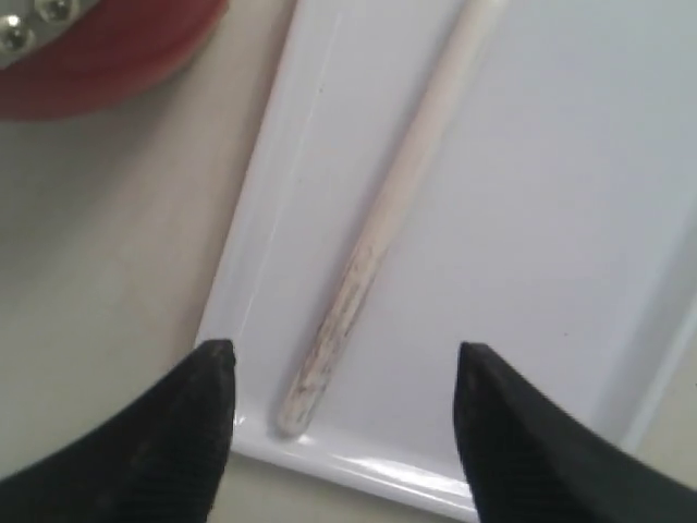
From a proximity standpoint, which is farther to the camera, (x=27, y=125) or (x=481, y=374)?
(x=27, y=125)

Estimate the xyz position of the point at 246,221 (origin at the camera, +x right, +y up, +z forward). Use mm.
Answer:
(-42, 7, 226)

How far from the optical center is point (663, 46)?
209 mm

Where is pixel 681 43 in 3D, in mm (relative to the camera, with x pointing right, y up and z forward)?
(129, 75, 209)

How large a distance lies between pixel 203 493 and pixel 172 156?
0.509 feet

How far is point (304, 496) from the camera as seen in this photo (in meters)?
0.254

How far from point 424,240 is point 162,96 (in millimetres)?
122

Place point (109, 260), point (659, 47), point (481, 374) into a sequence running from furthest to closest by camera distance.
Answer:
point (109, 260)
point (659, 47)
point (481, 374)

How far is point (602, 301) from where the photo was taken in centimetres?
23.1

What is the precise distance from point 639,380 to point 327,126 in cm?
17.5

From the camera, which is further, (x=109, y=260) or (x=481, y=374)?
(x=109, y=260)

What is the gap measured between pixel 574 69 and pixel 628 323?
0.110m

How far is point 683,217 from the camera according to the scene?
22.3cm

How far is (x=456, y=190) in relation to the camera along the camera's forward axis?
0.222 metres

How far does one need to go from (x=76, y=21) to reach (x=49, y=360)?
0.169 m

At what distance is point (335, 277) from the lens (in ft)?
0.755

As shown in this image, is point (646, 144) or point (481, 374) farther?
point (646, 144)

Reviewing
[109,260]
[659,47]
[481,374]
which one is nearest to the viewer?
[481,374]

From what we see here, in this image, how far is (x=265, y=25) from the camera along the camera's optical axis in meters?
0.211

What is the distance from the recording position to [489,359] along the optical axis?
0.108 m

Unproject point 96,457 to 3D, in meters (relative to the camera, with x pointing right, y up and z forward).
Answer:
(-0.033, -0.029, 0.072)

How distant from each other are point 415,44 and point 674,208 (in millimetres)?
126

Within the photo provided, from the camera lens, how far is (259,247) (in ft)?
0.747
